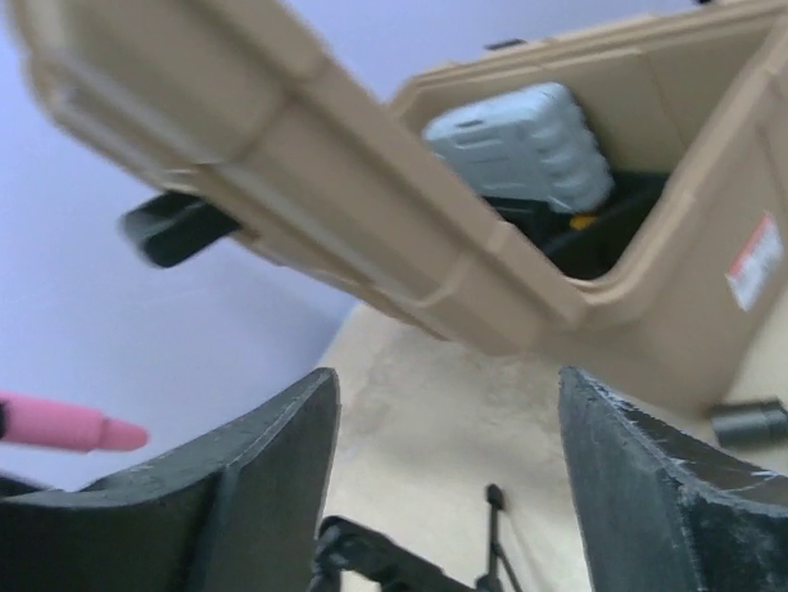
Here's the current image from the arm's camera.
Estimate from the photo: is the tripod stand at (357, 551) more than 2.8 inches from the gripper's fingertips in a straight line?

Yes.

Compared with the tripod stand at (357, 551), is the pink handle further right or left in the photo?

Left.

For the tan case at (195, 85) to reach the pink handle, which depth direction relative to the camera is needed: farther or closer?

Farther.

What's the sideways direction that gets the gripper clear of the tan case at (195, 85)?

Right.

The tan case at (195, 85) remains still. In the picture, must the pink handle travel down or up to get to it?

Up.

